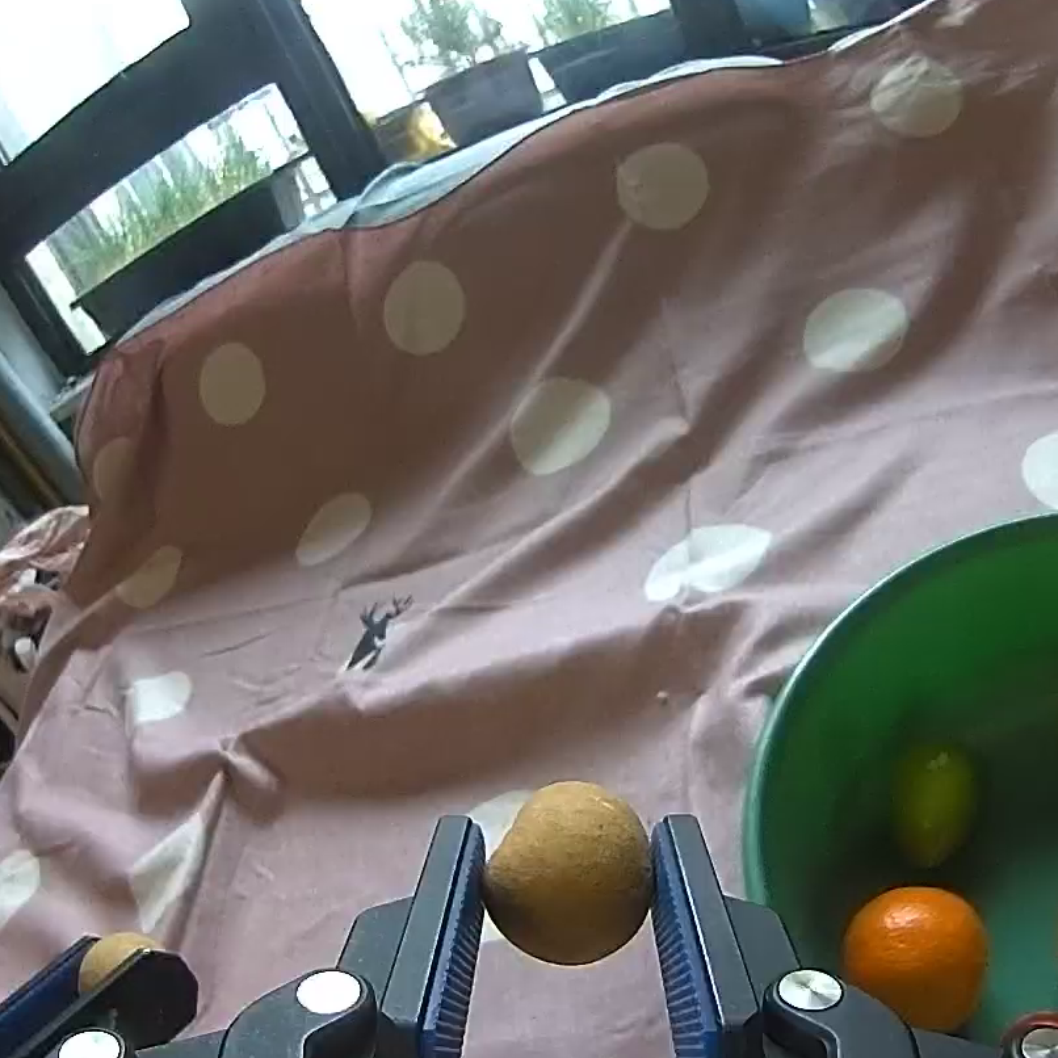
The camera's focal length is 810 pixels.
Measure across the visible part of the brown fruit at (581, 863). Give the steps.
Actual span: about 2.8 cm
Endpoints: (525, 954), (622, 799)
Apparent span = sqrt((622 - 525)^2 + (954 - 799)^2) = 183 px
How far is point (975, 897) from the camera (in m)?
0.231
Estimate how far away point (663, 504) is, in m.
0.455
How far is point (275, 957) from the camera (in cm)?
33.3
